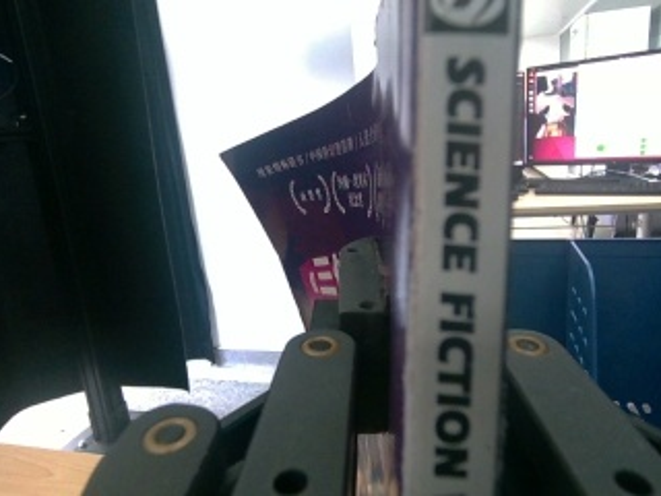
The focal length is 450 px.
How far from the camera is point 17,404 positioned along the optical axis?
1.474 meters

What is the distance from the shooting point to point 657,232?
156.5 cm

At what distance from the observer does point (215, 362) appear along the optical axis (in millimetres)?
2123

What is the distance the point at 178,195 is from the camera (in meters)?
1.948

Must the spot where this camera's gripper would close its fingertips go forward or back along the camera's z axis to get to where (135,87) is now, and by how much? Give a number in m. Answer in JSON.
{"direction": "forward", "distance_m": 1.255}

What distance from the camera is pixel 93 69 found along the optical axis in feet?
4.521

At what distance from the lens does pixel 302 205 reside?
16.6 cm

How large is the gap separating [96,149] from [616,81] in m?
1.713

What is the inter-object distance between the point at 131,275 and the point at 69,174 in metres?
0.365

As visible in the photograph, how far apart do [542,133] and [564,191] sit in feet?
0.979

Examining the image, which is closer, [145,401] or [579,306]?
[579,306]

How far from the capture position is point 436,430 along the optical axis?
1.90 inches

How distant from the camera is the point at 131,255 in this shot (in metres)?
1.492

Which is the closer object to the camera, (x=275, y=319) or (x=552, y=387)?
(x=552, y=387)

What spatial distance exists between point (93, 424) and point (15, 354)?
0.351 m

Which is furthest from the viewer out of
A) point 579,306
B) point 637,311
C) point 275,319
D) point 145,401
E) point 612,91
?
point 275,319

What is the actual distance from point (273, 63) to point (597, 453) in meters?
1.918

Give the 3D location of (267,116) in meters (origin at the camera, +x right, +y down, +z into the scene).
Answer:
(-0.251, -0.532, 1.836)

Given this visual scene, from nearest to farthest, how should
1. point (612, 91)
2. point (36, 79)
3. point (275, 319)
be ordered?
point (36, 79) < point (612, 91) < point (275, 319)

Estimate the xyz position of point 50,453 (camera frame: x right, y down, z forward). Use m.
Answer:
(-0.356, 0.263, 0.593)

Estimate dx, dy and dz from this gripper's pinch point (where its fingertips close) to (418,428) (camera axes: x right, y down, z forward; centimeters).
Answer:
(-0.6, 1.3, -6.3)

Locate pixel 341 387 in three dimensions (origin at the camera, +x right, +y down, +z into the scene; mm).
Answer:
(2, 19, 63)

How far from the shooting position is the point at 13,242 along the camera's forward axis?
4.680 feet

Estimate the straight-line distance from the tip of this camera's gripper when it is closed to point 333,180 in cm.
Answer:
5.3

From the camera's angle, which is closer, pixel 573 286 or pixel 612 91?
pixel 573 286

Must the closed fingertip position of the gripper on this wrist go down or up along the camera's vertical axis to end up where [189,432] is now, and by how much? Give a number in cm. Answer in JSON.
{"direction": "down", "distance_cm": 1.7}

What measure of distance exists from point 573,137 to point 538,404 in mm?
1798
